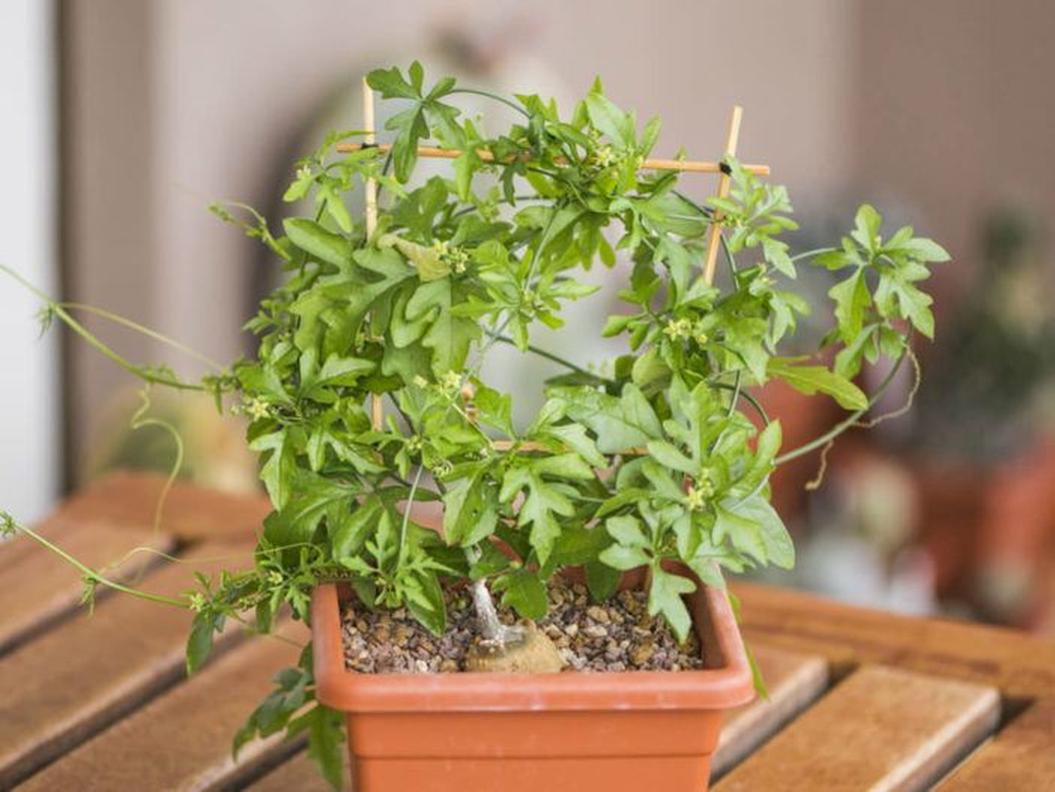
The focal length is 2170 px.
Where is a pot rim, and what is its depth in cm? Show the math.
Location: (537, 686)
Endpoints: (317, 677), (750, 671)
Size in pixels = √((750 − 317)² + (677 − 671)²) = 433 px
Physical size ≈ 15.1 cm
Distance from the camera = focal length × physical size / size in pixels = 2170 × 15.1 / 433 = 75.7 cm
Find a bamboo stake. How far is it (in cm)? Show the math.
Location: (565, 163)
Endpoints: (337, 148), (767, 172)
Size in pixels = √((767 − 337)² + (172 − 148)²) = 431 px
Physical size ≈ 16.2 cm
Distance from the camera = focal length × physical size / size in pixels = 2170 × 16.2 / 431 = 81.6 cm
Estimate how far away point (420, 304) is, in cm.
79.1
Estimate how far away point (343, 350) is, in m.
0.806
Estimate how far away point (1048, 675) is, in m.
1.052
